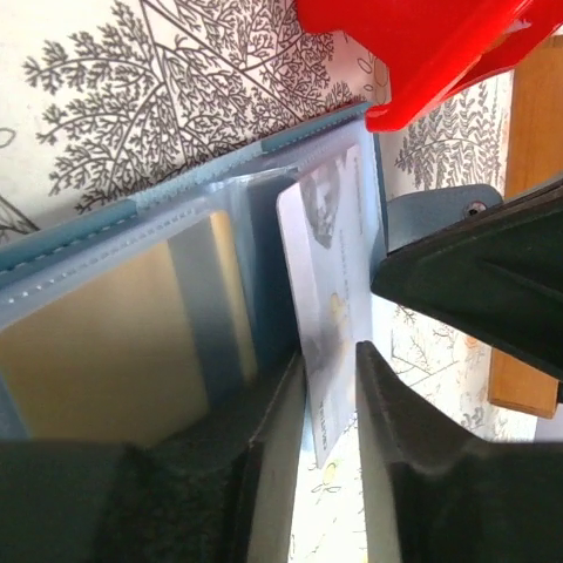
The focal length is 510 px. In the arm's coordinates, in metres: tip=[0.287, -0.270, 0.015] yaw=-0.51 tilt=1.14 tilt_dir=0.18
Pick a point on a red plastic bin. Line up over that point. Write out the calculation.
Red plastic bin: pixel (443, 41)
Where the gripper would land: (329, 349)
Offset right in the image ≈ -0.005 m, ignoring height (the point only appears right of the landing spot because of the viewpoint)
Offset up in the image ≈ 0.080 m
Image right, in the arm's axes = (cos(yaw), sin(yaw)) = (cos(-0.51), sin(-0.51)) = (0.873, -0.488)
Image up, in the arm's axes = (-sin(yaw), cos(yaw)) = (0.488, 0.873)
Move = offset right × image right + offset up × image up = -0.005 × (0.873, -0.488) + 0.080 × (0.488, 0.873) = (0.035, 0.072) m
New position = tip + move = (0.287, -0.270) + (0.035, 0.072) = (0.322, -0.198) m
Distance to move = √(0.035² + 0.072²) = 0.080 m
Lined up already (within 0.02 m)? 0.080 ≥ 0.02, so no
